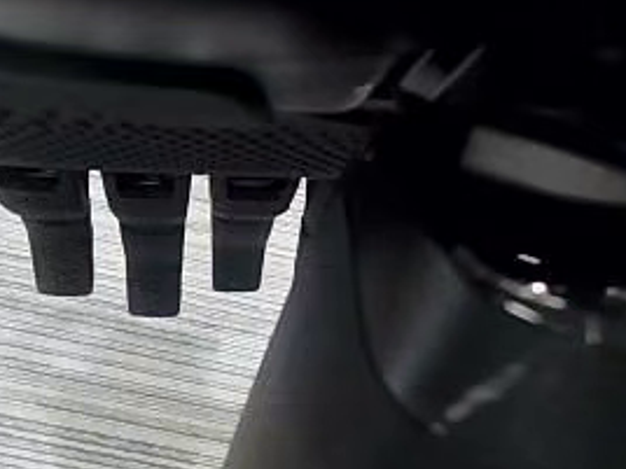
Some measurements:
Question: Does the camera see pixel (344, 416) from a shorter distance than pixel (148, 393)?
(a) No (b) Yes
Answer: b

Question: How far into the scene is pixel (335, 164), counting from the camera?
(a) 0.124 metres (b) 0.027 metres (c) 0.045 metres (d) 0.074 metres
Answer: d

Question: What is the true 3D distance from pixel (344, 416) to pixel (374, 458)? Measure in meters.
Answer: 0.004 metres

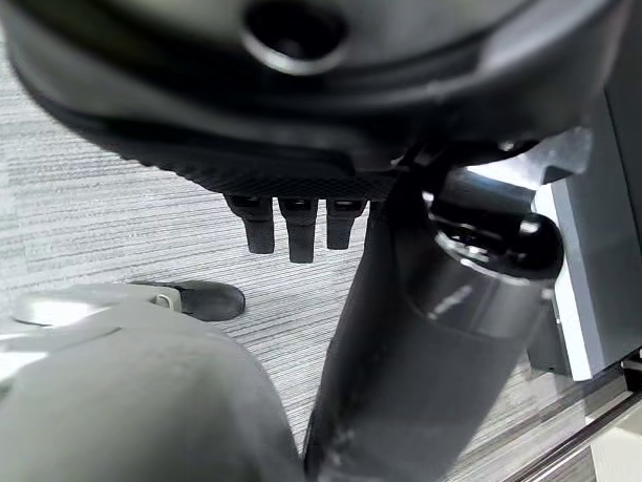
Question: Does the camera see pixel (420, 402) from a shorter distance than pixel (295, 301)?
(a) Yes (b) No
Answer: a

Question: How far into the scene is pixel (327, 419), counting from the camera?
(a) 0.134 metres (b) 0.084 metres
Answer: b

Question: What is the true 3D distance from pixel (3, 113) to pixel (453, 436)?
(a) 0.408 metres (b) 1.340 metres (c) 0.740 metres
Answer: c

